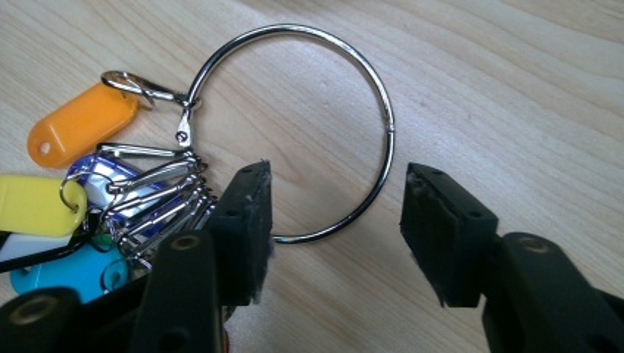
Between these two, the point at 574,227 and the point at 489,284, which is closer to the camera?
the point at 489,284

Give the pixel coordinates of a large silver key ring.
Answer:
(387, 133)

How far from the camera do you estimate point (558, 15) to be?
0.451 ft

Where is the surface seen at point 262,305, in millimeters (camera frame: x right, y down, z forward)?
(-19, 52, 128)

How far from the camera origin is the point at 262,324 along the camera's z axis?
0.13 meters

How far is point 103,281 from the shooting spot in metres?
0.12

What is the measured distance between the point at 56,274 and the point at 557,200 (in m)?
0.20

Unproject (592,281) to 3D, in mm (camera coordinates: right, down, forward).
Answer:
(116, 44, 131)

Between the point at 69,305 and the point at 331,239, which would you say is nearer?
the point at 69,305

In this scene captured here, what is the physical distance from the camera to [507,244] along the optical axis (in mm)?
67

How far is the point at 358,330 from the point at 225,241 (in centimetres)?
8.2

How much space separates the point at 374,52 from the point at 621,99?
0.11 meters

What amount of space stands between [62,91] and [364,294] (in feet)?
0.49

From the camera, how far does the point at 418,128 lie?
13.3 cm

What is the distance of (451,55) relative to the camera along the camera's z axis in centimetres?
13.5

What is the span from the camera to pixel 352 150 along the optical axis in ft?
0.44

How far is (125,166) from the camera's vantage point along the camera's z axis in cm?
12.9
